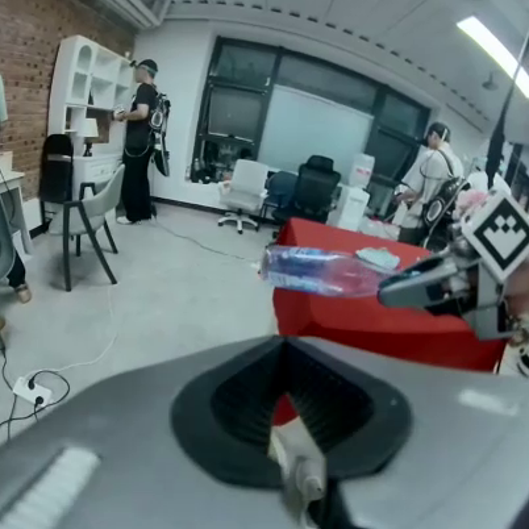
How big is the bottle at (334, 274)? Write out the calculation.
Physical span ≈ 17.4 cm
Edge pixels: (260, 263), (380, 281)
Span in pixels = √((380 - 260)² + (281 - 263)²) = 121 px
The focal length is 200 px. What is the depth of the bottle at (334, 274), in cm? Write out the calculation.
Depth = focal length × physical span / span in pixels = 200 × 17.4 / 121 = 28.8 cm
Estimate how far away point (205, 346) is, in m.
1.00
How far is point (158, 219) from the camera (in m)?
2.24
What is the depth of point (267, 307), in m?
1.43
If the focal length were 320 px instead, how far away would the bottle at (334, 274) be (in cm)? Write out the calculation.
Depth = focal length × physical span / span in pixels = 320 × 17.4 / 121 = 46.0 cm
